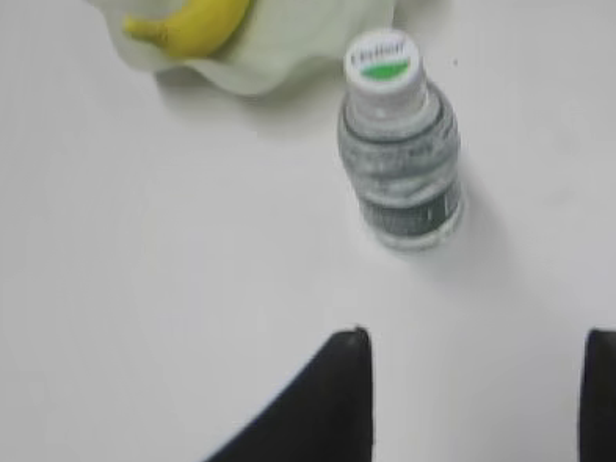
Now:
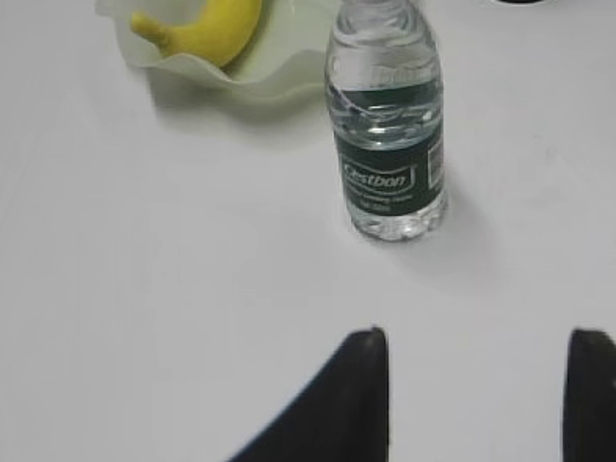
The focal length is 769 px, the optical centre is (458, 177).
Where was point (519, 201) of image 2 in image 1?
[536, 202]
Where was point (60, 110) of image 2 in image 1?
[64, 95]
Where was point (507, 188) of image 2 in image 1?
[523, 188]
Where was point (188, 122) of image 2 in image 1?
[197, 109]
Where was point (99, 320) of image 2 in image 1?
[141, 342]
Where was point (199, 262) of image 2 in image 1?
[228, 277]
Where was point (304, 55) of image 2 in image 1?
[312, 57]
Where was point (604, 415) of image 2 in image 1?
on the gripper
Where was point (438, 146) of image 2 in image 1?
[455, 184]
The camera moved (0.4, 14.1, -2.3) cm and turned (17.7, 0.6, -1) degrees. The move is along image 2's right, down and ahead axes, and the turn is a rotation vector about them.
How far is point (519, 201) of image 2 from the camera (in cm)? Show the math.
Same point in image 1: (536, 202)
Lens distortion: small
Corrected for the turn = (536, 202) rotated by (-17.7, -0.6, 1) degrees = (530, 452)
Parallax in y = 452 - 201 = 251 px
Pixels from centre = 452 - 177 = 275 px
Depth = (focal length * move down - pixels from centre * move ahead) / parallax = (769 * 14.1 - 275 * (-2.3)) / 251 = (10842.9 - (-632.5)) / 251 = 11475.4 / 251 = 45.7 cm
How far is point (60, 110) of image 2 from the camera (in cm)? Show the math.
Same point in image 1: (64, 95)
Lens distortion: small
Corrected for the turn = (64, 95) rotated by (-17.7, -0.6, 1) degrees = (48, 328)
Parallax in y = 328 - 110 = 218 px
Pixels from centre = 328 - 177 = 151 px
Depth = (focal length * move down - pixels from centre * move ahead) / parallax = (769 * 14.1 - 151 * (-2.3)) / 218 = (10842.9 - (-347.3)) / 218 = 11190.2 / 218 = 51.3 cm
